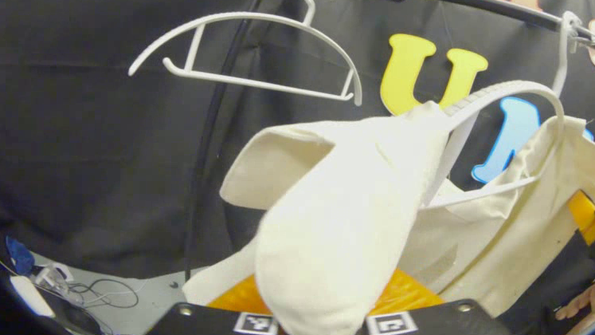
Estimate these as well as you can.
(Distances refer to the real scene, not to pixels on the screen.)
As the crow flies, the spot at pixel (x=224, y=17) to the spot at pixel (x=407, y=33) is 76.3cm.
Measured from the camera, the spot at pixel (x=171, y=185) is 100.3cm away.
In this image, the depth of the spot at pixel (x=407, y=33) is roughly 71.2cm.
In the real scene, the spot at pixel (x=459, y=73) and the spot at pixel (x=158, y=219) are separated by 134.9cm, point to point.
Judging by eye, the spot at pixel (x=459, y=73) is 61.4cm from the camera.
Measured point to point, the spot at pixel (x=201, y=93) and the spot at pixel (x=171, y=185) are 45.7cm apart.
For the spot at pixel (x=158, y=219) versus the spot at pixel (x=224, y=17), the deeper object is the spot at pixel (x=158, y=219).
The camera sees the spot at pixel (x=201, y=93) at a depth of 91.6cm.
